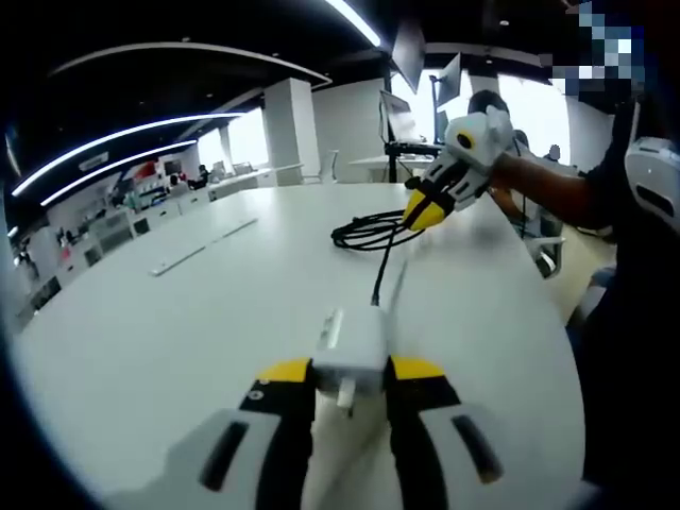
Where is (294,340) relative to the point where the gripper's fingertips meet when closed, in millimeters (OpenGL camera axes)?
(-41, -22, -55)

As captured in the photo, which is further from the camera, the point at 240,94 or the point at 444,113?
the point at 240,94

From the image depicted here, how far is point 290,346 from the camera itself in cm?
17.3

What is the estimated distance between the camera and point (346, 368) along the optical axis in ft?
0.29

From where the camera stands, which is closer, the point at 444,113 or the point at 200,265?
the point at 200,265

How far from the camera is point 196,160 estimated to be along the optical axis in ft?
18.14

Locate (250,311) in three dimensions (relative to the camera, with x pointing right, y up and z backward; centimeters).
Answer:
(-10.0, -5.9, -21.7)

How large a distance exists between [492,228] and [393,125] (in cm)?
65.2

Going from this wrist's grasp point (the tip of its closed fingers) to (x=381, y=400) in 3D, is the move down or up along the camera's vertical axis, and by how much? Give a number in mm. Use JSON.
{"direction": "down", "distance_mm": 42}

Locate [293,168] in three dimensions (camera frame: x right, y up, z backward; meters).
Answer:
(-0.892, 1.506, -3.613)

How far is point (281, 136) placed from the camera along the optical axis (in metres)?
3.93

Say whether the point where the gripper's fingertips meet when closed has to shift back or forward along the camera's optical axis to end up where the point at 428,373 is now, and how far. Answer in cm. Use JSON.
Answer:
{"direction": "back", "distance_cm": 3.9}

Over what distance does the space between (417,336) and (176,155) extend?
8.35 meters

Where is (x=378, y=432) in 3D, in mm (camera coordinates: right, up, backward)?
(20, -105, -101)

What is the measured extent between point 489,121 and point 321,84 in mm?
5376

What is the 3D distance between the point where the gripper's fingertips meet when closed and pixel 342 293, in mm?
110

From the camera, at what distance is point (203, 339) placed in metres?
0.18

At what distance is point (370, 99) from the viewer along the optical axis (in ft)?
13.06

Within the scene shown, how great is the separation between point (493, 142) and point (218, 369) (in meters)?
0.38

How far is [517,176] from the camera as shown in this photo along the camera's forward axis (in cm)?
25.6

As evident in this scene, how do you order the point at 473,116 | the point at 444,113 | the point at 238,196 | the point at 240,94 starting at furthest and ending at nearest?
the point at 240,94, the point at 444,113, the point at 238,196, the point at 473,116

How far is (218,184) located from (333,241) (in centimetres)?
307.9

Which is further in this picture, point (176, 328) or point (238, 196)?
point (238, 196)

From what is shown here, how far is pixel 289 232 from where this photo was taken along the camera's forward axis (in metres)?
0.42

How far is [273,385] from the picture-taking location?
0.08m

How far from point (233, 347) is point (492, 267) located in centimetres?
30.4

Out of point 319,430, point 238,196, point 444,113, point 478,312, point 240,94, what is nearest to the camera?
point 319,430
